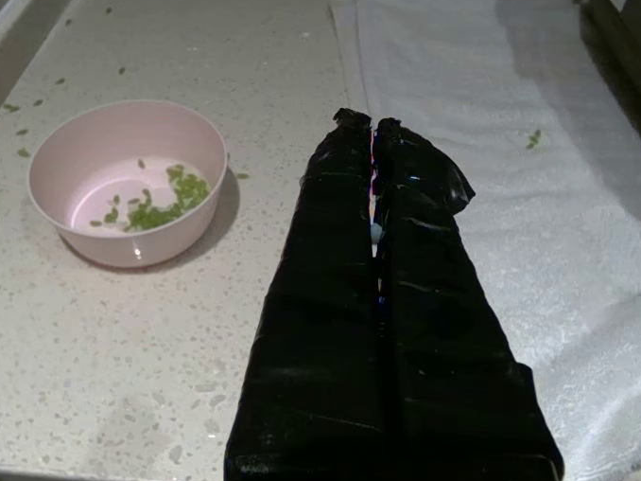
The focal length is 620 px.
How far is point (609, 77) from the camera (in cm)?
51.3
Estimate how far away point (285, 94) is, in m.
0.501
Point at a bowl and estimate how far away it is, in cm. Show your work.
Pixel: (106, 155)
Edges: (64, 238), (204, 118)
Apparent size = sqrt((204 - 64)^2 + (238 - 118)^2) = 184 px
Real size: about 11.9 cm
Depth = focal length * real size / apparent size = 620 * 11.9 / 184 = 40.1 cm
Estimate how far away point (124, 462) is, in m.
0.300
